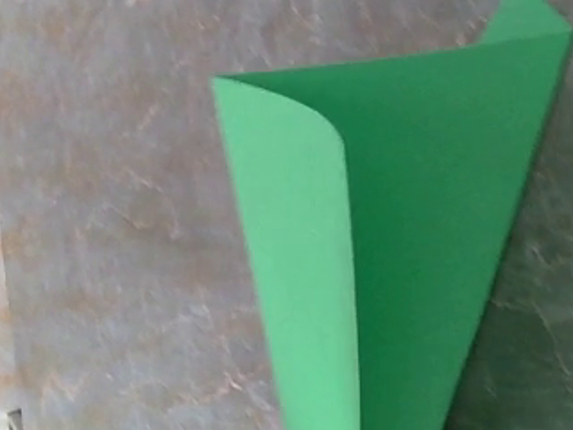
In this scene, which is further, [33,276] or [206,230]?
[33,276]

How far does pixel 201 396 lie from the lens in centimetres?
30.7

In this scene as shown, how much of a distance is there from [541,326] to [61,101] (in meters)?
0.35

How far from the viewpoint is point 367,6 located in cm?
17.7

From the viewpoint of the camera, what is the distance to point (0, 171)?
0.61m

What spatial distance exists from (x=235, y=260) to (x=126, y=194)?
0.11 m

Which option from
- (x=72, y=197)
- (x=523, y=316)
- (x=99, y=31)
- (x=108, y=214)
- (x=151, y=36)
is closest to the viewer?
(x=523, y=316)

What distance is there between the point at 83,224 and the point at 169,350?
0.13 meters

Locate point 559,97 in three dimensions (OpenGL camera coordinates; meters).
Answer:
(0.053, 0.023, -0.131)

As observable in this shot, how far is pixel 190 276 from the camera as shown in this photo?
0.978 feet

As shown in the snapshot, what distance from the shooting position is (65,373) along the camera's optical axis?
0.52 m

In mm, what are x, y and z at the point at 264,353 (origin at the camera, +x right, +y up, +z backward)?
(-7, -49, -251)

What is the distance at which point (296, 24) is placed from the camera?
0.21m

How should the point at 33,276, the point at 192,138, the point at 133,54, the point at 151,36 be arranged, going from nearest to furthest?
the point at 192,138 → the point at 151,36 → the point at 133,54 → the point at 33,276

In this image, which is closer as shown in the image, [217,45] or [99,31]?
[217,45]

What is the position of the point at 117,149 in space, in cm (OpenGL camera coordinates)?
(-8.2, 3.2, -35.4)

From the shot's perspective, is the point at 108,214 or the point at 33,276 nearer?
the point at 108,214

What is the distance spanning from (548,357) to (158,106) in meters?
0.21

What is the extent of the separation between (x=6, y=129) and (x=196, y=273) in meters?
0.34

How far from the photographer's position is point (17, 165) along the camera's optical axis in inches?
21.83

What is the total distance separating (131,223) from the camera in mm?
351

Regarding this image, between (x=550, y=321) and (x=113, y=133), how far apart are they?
0.26m

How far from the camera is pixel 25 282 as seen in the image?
0.59 meters
